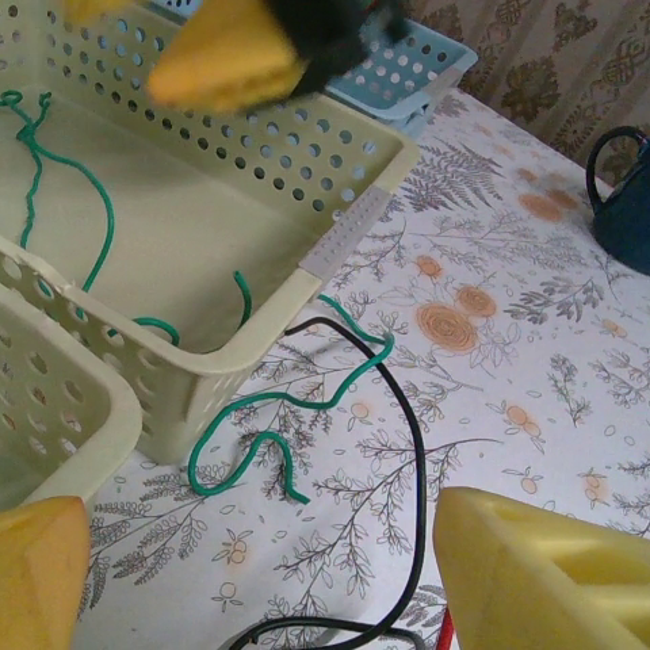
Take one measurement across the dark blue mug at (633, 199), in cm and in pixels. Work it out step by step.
Physical span ≈ 11.0 cm
Opposite edges: (633, 127), (633, 268)
Span in the image = 268 − 127 = 141 px
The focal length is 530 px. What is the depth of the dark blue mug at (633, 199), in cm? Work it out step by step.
Depth = focal length × physical span / span in the image = 530 × 11.0 / 141 = 41.3 cm
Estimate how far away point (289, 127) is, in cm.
30.8
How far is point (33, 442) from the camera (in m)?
0.189
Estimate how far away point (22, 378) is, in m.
0.168
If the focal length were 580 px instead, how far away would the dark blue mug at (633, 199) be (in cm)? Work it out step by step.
Depth = focal length × physical span / span in the image = 580 × 11.0 / 141 = 45.2 cm
